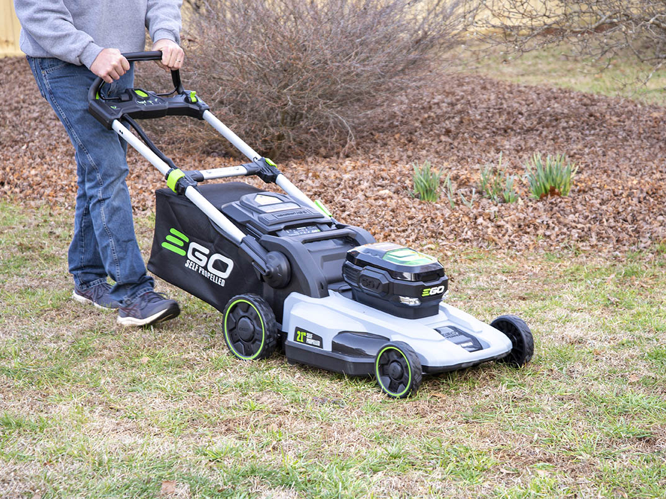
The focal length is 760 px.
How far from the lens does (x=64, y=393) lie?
2975 mm

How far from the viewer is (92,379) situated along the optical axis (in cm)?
312

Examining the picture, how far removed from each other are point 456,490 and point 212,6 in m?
6.72

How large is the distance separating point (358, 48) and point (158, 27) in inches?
161

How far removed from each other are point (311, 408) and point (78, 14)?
209 cm

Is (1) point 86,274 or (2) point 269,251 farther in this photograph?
(1) point 86,274

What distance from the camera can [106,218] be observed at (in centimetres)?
365

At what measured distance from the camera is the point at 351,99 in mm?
7797

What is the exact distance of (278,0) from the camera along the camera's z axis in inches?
295

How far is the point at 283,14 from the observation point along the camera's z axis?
7430mm

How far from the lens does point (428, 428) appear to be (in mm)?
2684

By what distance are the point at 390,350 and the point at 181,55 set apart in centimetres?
175

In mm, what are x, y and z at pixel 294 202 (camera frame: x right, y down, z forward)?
(-181, -218, 3547)

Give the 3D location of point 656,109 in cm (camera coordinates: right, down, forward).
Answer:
(424, -184, 1001)

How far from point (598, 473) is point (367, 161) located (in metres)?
5.44

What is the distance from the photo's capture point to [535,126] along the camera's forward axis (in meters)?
9.03

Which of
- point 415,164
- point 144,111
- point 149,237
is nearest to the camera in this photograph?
point 144,111

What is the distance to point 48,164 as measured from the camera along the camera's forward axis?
800 cm

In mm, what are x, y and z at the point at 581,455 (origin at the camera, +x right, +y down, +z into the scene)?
(814, 676, 2498)

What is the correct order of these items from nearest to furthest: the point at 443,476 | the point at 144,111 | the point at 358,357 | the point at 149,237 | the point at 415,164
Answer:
the point at 443,476, the point at 358,357, the point at 144,111, the point at 149,237, the point at 415,164

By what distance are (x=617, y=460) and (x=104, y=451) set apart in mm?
1667

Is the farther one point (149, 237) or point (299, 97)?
point (299, 97)

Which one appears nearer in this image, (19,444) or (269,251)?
(19,444)
